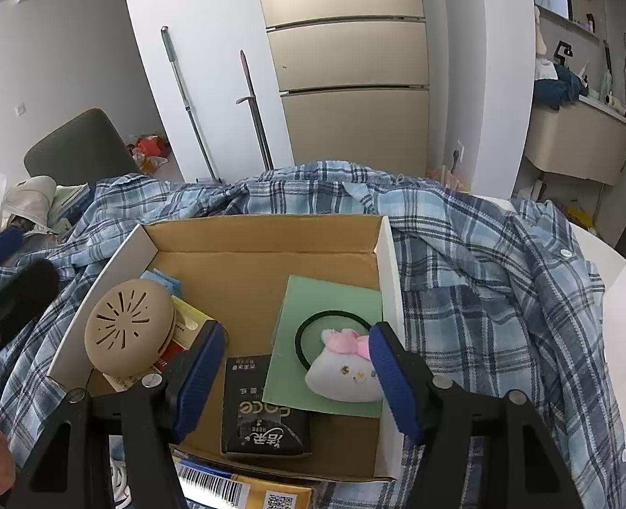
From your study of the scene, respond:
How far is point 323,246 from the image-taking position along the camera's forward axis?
240 mm

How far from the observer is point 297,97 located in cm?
86.9

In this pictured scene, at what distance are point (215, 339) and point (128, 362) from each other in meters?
0.10

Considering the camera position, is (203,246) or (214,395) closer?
(214,395)

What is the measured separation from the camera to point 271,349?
0.607ft

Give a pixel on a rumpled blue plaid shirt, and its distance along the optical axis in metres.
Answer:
(477, 277), 0.199 metres

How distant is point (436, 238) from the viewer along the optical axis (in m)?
0.22

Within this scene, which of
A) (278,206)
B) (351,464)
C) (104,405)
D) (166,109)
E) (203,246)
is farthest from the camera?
(166,109)

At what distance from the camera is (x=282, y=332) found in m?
0.17

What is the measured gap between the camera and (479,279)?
0.20m

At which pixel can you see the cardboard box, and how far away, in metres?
(259,240), 0.245 metres

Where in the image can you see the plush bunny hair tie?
(343, 370)

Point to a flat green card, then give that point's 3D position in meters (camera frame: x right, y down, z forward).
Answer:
(327, 304), at (0.010, 0.034, 0.186)

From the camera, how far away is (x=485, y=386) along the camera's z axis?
0.14m

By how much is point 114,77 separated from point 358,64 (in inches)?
109.97

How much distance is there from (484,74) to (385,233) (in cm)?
105.8

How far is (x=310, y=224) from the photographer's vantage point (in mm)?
228

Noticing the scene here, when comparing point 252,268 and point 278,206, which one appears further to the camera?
point 278,206

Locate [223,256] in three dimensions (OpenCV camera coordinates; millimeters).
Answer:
(-84, 2, 255)

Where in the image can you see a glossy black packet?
(260,409)

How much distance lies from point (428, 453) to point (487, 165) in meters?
1.28

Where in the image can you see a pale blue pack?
[163, 279]

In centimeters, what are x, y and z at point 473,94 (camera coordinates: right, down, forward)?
(68.9, -66.6, 89.6)
